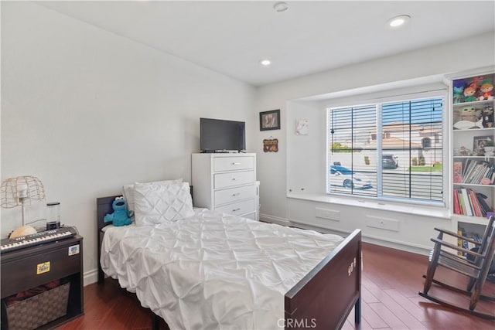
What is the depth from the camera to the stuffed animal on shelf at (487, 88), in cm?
258.6
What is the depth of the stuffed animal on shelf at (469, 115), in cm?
268.0
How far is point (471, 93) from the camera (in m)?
2.666
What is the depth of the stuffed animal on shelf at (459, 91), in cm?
273.2
